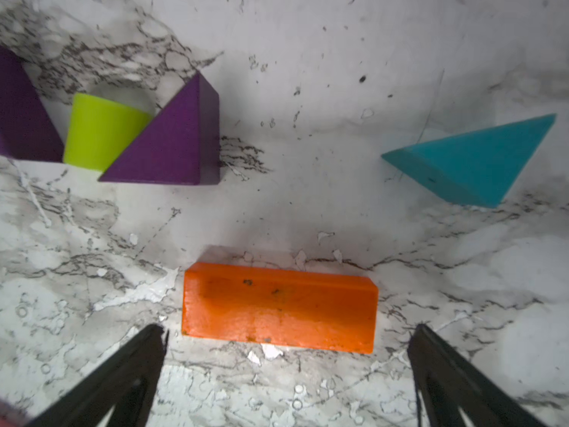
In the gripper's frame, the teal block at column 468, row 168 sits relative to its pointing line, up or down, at 5.4 centimeters up.
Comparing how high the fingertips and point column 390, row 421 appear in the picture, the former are higher.
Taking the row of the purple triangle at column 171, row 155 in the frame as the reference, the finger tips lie below it.
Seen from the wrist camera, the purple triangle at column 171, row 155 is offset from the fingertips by 4.8 centimeters to the left.
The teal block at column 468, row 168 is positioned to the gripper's right.
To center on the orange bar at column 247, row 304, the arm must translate left.
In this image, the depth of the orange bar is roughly 11.7 centimeters.
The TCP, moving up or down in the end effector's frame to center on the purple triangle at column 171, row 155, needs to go 5.7 centimeters up.
